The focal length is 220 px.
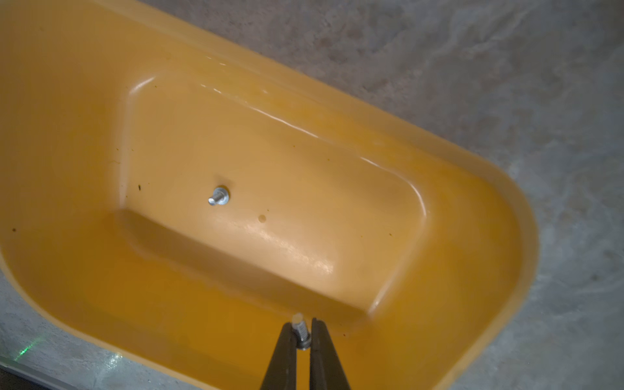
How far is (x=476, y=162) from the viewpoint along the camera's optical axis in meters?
0.077

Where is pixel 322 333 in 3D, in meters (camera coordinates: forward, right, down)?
(0.084, 0.007, 0.045)

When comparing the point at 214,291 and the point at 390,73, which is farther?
the point at 214,291

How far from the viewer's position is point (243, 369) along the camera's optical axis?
0.475ft

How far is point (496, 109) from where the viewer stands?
12.9cm

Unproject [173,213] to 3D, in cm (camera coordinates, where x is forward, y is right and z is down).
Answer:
(17.2, -10.2, 0.5)

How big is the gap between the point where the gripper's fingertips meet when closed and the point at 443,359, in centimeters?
7.6

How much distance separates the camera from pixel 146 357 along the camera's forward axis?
0.132 metres

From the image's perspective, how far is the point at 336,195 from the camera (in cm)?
15.2

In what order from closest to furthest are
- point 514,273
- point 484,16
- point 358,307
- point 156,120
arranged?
point 514,273
point 484,16
point 156,120
point 358,307

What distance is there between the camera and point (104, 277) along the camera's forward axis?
0.517ft

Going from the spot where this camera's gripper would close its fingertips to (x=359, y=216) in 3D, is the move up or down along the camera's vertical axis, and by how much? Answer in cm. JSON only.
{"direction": "up", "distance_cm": 4.4}

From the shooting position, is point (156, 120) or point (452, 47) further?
point (156, 120)

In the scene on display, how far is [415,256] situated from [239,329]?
139 mm

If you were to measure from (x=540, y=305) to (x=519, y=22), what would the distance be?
0.180 meters

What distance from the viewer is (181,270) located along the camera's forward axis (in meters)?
0.186

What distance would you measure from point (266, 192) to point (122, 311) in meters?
0.122

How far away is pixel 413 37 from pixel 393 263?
13.5 cm

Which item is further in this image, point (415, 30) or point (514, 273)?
point (415, 30)

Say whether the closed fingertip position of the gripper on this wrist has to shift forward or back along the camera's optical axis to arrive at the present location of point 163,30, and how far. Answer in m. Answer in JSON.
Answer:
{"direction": "back", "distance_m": 0.018}

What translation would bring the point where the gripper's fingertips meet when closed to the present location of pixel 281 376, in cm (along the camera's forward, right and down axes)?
(-3.2, -0.7, -0.5)

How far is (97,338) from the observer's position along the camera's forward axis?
13.1 cm

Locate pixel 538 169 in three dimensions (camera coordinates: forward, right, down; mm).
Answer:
(137, 147, -21)

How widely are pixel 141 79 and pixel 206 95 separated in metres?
0.042

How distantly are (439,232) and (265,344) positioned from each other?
0.466ft

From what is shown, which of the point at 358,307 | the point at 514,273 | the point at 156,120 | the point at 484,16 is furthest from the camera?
the point at 358,307

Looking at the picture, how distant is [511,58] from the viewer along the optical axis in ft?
0.397
